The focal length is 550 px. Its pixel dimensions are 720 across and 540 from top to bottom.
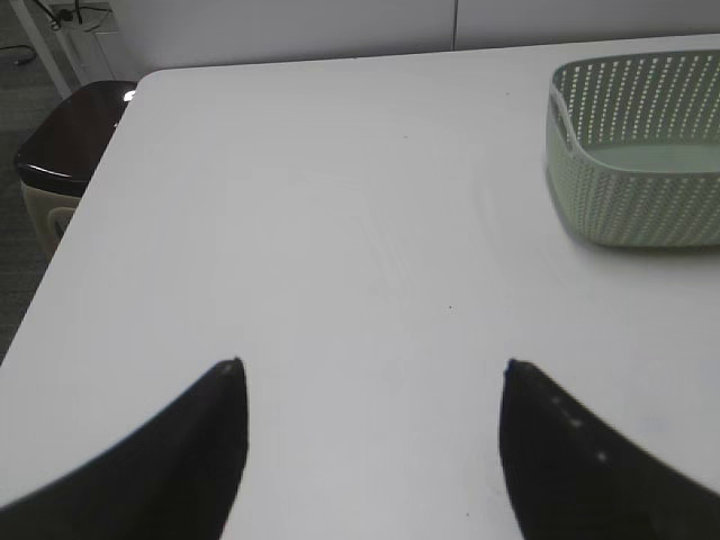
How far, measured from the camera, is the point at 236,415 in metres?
0.110

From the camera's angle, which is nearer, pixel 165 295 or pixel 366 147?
pixel 165 295

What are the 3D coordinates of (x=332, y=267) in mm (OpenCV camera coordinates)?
(-26, 10, 455)

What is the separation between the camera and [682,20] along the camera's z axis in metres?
0.682

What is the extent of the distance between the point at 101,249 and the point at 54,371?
4.64 inches

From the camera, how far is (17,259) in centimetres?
142.9

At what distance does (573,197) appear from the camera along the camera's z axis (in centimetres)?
43.2

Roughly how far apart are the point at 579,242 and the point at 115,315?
37.9cm

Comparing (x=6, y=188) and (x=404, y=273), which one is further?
(x=6, y=188)

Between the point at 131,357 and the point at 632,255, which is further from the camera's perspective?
the point at 632,255

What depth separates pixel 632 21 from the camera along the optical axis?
0.681 m

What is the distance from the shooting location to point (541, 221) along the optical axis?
0.488 meters

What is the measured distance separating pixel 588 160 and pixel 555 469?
13.52 inches

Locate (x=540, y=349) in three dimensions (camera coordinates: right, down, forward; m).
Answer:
(0.127, 0.068, 0.398)

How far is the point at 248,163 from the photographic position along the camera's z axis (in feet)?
1.794

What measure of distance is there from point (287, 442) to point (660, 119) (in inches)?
17.09

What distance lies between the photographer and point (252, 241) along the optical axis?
47.5cm
